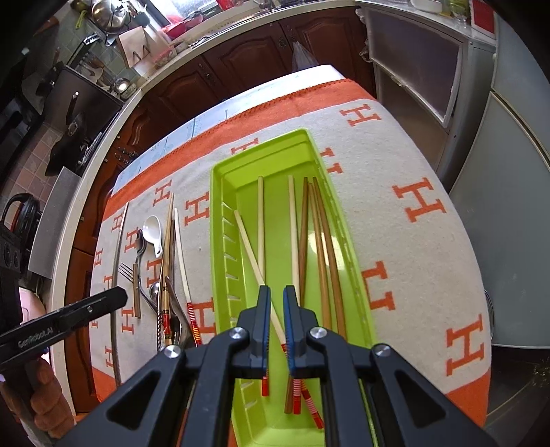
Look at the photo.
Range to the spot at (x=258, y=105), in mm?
That's 329 millimeters.
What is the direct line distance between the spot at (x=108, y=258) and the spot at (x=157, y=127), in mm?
It comes to 772 millimeters.
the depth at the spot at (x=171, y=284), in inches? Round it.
About 10 inches from the camera.
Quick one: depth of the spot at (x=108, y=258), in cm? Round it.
Close to 35 centimeters.
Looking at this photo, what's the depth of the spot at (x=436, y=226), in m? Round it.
Approximately 0.16 meters.
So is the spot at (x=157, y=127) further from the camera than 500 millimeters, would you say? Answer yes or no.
Yes.
